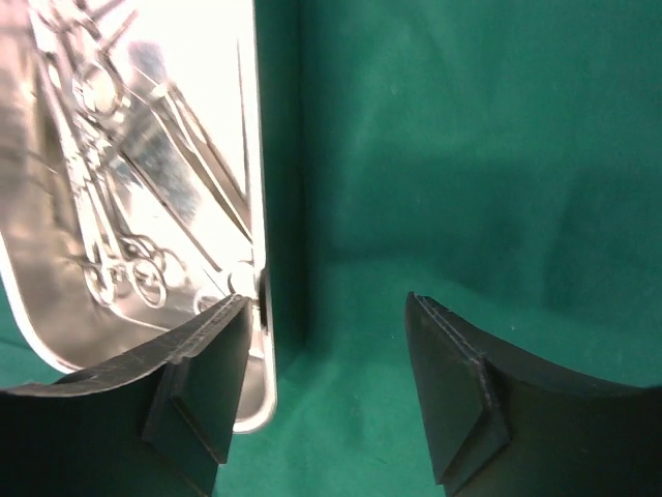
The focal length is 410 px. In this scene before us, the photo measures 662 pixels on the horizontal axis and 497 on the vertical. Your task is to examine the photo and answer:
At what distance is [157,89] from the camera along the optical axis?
0.585ft

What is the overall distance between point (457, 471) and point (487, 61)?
0.120 meters

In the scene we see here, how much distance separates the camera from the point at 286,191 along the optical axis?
162mm

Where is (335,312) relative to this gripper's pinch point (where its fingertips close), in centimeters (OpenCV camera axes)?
(0.6, 1.1, 3.6)

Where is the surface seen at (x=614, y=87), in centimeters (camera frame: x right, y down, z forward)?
(8.5, -4.7, 12.0)

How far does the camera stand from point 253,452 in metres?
0.243

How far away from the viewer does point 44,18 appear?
0.616 feet

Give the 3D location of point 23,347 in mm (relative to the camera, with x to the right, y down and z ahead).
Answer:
(-234, 77, 308)

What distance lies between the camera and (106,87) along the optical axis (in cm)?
18.9

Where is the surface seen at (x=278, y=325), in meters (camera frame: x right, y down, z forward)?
(-0.021, 0.034, 0.174)

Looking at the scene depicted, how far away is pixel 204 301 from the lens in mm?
213

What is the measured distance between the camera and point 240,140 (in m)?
0.172

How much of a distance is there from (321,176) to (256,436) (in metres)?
0.162

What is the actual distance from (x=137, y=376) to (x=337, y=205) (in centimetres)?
11.0

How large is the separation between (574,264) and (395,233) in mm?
64

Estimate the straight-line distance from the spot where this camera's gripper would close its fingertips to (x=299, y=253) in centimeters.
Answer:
3.6

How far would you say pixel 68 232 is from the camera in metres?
0.231

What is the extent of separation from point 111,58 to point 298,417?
198mm

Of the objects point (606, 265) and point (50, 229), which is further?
point (50, 229)

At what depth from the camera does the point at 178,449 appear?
81 mm

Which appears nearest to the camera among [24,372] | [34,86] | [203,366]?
[203,366]

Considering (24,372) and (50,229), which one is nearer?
(50,229)

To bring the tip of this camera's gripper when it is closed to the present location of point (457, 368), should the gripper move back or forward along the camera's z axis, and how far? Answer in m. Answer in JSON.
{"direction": "back", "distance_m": 0.055}

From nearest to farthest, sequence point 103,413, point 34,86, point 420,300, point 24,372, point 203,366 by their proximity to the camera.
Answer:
point 103,413, point 203,366, point 420,300, point 34,86, point 24,372

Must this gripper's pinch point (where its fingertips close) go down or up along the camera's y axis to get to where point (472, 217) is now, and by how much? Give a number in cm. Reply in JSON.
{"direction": "up", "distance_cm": 2.9}

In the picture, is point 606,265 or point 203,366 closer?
point 203,366

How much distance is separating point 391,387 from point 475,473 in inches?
4.14
